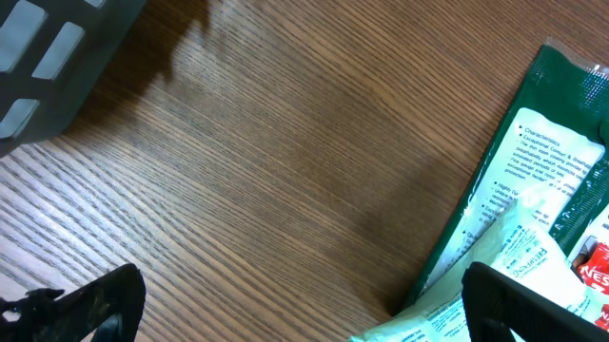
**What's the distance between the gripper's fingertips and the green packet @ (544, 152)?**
Something like 164 mm.

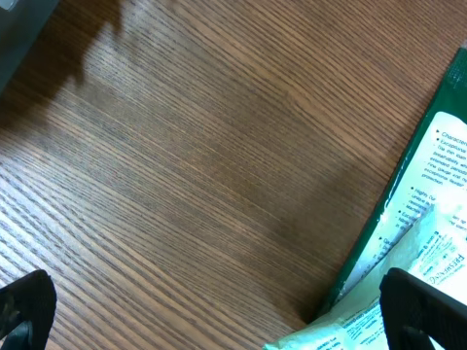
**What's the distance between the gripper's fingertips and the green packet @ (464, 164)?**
Something like 164 mm.

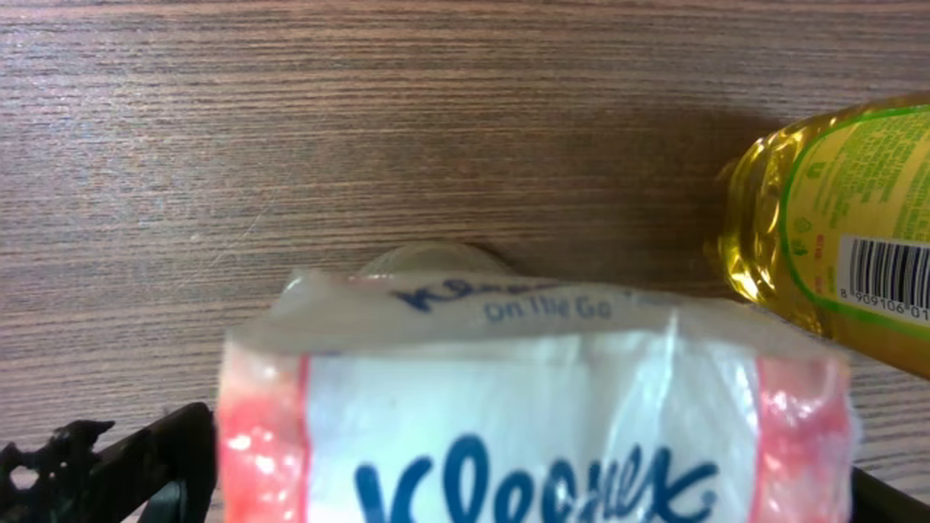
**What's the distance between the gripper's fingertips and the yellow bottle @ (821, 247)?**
Something like 98 mm.

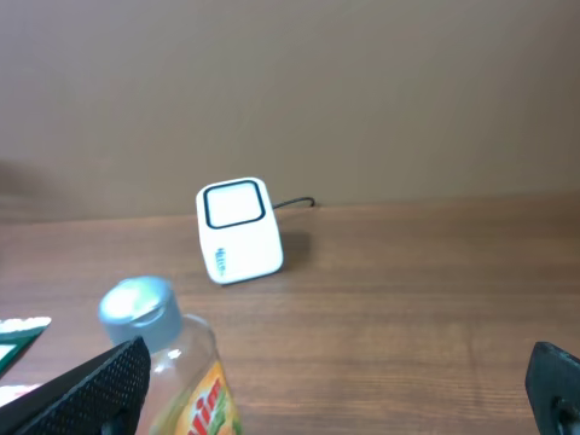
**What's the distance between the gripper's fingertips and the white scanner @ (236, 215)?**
Something like 398 mm.

